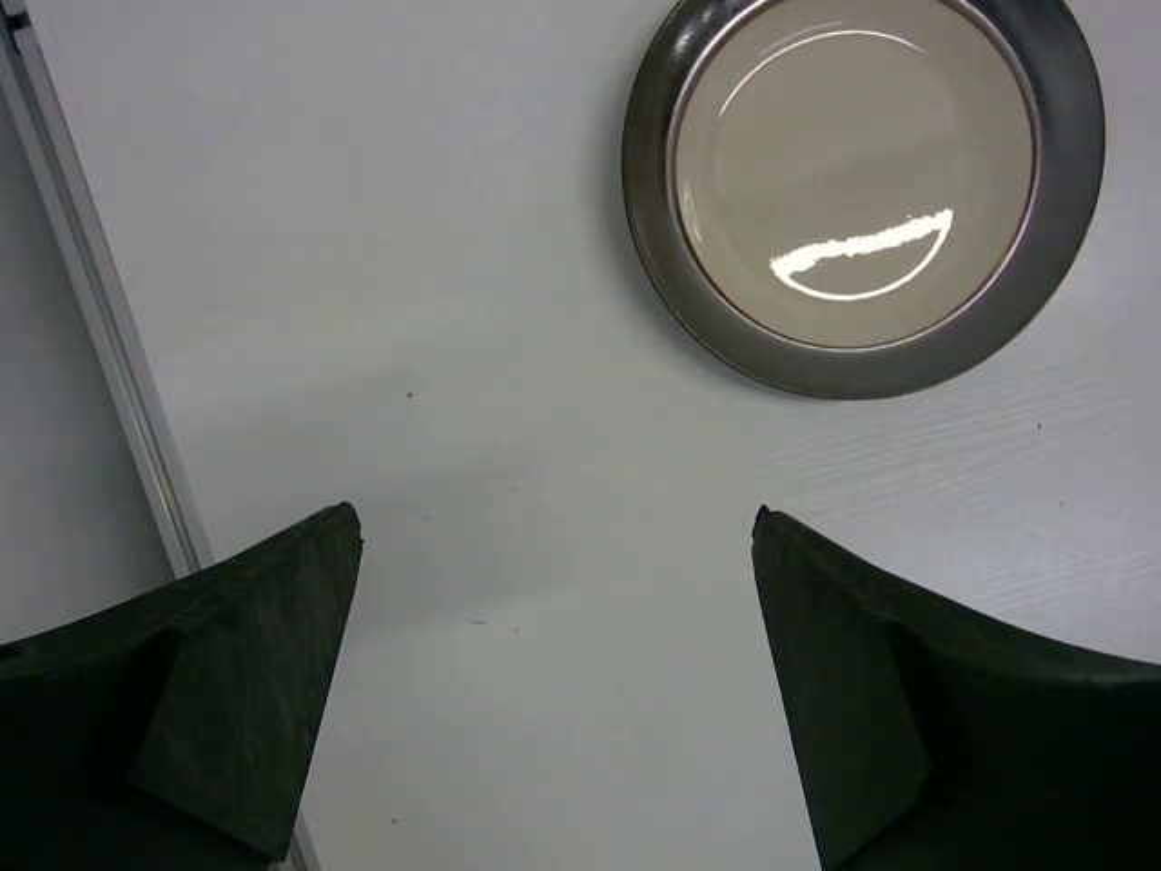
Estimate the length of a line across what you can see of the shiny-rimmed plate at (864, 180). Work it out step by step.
Actual size ≈ 22.2 cm
Opposite edges: (626, 199), (1096, 199)
Size in pixels = 1096 - 626 = 470 px
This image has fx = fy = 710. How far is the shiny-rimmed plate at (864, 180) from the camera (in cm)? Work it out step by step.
Depth = focal length × actual size / size in pixels = 710 × 22.2 / 470 = 33.5 cm
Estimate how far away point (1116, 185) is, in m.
0.356
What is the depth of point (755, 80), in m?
0.354
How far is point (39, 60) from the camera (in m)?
0.379
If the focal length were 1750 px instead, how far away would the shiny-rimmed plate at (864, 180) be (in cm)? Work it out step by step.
Depth = focal length × actual size / size in pixels = 1750 × 22.2 / 470 = 82.7 cm
